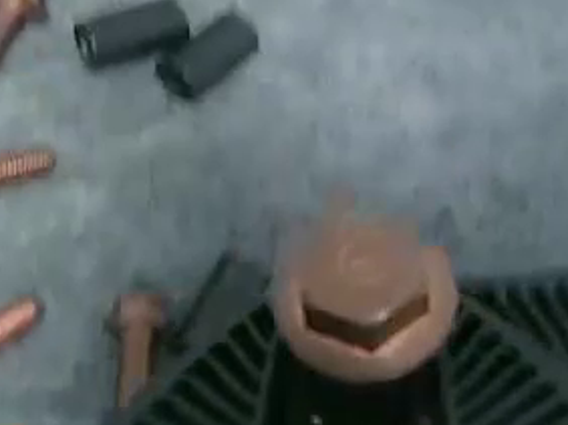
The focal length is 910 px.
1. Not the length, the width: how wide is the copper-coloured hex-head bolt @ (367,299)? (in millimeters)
21 mm
